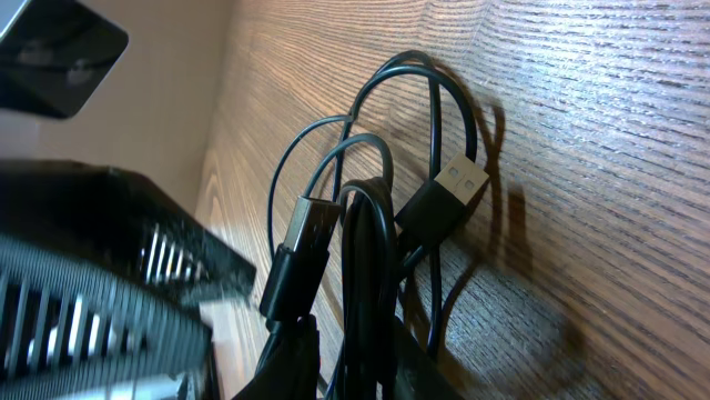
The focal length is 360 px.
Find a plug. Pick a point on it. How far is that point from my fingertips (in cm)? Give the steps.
Where the fingertips would meet: pixel (350, 331), depth ≈ 9.5 cm
Plug: pixel (429, 216), depth ≈ 10.3 cm
Forward = object depth - fingertip depth = 10.3 - 9.5 = 0.8 cm
Right of the fingertips ≈ 2.3 cm
Down from the fingertips ≈ -3.0 cm
Distance = √(forward² + right² + down²) = √(0.8² + 2.3² + (-3.0)²) = 3.9 cm
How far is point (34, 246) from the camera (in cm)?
8.6
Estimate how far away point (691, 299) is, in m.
0.071
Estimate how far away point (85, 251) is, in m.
0.094
